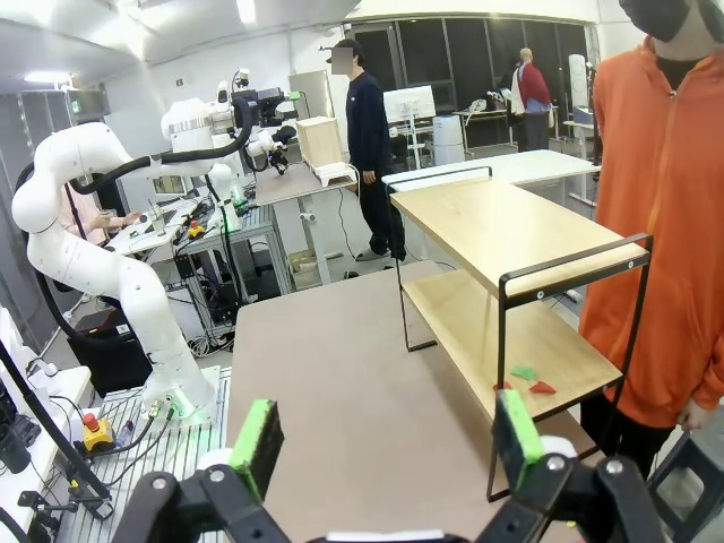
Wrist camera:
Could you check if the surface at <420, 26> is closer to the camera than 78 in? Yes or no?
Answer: no
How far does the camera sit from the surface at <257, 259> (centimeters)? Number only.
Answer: 310.0
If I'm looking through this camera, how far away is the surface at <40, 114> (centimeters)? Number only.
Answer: 316.3
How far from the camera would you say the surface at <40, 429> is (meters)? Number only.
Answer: 0.843
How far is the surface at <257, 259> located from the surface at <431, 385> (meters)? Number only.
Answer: 2.540
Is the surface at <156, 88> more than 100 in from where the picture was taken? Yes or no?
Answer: yes
